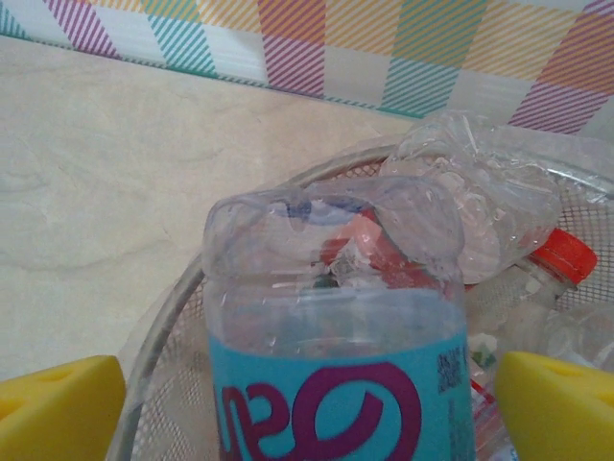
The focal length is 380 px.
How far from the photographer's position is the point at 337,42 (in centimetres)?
48.1

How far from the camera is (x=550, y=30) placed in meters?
0.395

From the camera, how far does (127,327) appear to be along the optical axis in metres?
0.426

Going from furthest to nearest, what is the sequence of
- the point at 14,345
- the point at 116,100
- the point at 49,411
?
the point at 116,100, the point at 14,345, the point at 49,411

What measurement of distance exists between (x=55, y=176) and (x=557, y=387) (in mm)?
599

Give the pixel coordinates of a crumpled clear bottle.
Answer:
(480, 187)

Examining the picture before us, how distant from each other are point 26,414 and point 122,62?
66.2 cm

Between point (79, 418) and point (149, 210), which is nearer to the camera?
point (79, 418)

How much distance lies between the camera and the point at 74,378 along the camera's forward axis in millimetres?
76

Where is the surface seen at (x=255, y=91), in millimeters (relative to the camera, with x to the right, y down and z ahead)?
(-70, -210, 565)

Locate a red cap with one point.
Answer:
(566, 254)

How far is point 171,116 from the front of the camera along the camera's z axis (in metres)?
0.550

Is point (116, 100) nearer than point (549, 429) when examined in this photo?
No

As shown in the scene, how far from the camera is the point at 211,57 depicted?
22.20 inches

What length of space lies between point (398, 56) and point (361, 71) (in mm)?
56

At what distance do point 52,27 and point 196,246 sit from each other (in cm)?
46.7

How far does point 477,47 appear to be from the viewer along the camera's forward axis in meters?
0.434

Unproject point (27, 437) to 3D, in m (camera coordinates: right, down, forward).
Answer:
(-0.046, 0.035, 0.063)

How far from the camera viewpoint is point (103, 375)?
0.085m
